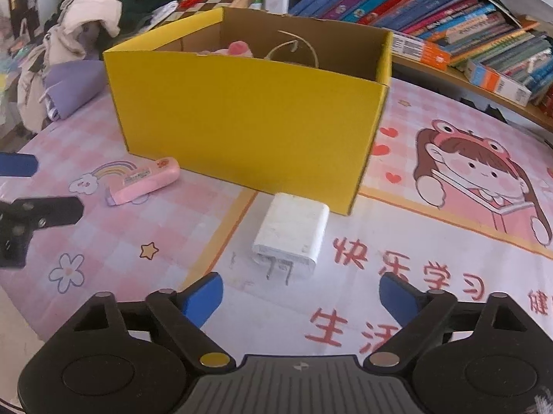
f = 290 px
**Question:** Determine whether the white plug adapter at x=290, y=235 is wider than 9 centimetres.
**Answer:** no

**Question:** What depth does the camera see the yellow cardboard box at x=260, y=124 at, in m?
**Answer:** 0.195 metres

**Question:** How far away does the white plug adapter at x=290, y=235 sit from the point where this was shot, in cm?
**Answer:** 19.1 centimetres

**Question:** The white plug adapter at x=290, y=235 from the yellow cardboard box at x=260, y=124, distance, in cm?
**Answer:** 8.0 centimetres

